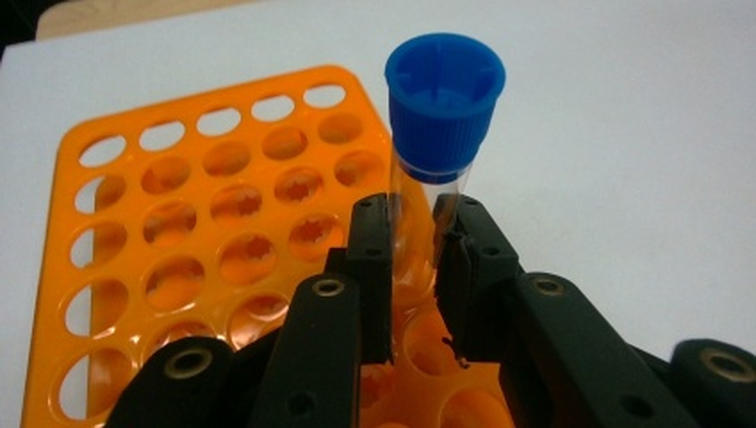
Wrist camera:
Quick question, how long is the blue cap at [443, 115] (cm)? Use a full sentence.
The actual length of the blue cap at [443, 115] is close to 2.0 centimeters.
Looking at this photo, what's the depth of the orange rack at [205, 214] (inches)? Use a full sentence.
Looking through the camera, the orange rack at [205, 214] is about 5.3 inches away.
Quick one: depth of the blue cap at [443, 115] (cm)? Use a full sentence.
The camera sees the blue cap at [443, 115] at a depth of 4.8 centimeters.
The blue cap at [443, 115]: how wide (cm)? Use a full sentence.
The blue cap at [443, 115] is approximately 1.3 centimeters in width.
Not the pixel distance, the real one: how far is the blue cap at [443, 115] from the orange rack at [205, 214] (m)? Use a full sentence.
The direct distance between the blue cap at [443, 115] and the orange rack at [205, 214] works out to 0.110 meters.
